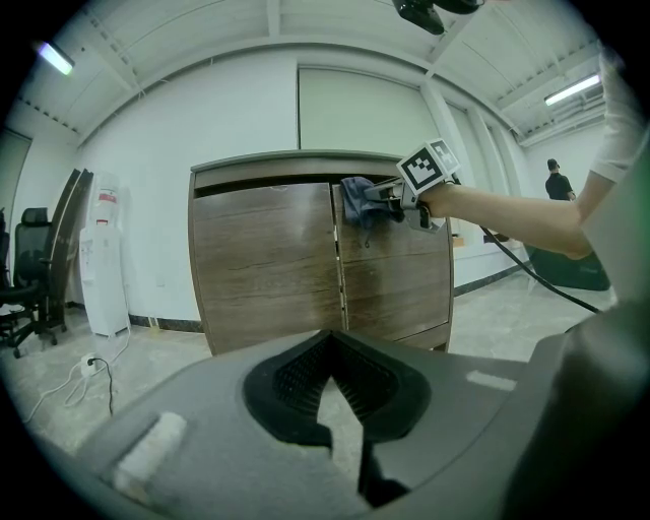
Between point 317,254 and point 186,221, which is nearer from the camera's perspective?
point 317,254

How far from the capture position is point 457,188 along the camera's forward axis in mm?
200

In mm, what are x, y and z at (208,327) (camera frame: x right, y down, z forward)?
(-309, 187, 322)

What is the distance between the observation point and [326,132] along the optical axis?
106.9 centimetres

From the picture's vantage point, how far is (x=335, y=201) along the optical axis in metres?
0.364

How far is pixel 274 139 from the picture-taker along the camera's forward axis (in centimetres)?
83.8

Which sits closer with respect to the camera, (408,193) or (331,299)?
(408,193)

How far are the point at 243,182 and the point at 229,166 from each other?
65 mm

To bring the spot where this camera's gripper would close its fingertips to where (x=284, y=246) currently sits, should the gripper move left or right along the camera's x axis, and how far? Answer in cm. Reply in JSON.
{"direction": "left", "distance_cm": 10.6}

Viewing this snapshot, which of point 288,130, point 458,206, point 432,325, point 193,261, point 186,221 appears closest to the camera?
point 458,206

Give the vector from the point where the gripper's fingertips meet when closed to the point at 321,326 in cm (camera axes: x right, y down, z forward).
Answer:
(-2.1, 12.5, 25.8)

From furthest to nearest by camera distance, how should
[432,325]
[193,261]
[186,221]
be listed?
[186,221]
[432,325]
[193,261]

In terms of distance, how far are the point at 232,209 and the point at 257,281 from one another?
7.34 inches

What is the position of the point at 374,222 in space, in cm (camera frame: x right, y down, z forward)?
(12.3, -8.7, 37.9)

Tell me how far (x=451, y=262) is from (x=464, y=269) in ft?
3.185

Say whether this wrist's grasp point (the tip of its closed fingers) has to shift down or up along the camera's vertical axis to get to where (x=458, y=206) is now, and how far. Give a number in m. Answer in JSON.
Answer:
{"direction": "up", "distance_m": 0.139}

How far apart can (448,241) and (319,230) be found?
0.411 meters

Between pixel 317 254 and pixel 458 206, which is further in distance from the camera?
pixel 317 254

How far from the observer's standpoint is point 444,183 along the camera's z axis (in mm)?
212

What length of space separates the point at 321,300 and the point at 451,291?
0.428m

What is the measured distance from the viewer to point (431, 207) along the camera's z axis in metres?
0.245

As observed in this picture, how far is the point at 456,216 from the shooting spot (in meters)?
0.219

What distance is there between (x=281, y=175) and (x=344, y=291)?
1.082 ft

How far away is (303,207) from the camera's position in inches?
13.98

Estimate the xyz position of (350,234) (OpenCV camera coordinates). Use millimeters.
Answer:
(61, -56, 372)

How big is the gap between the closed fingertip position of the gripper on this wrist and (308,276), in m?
0.256

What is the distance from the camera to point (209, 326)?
1.057ft
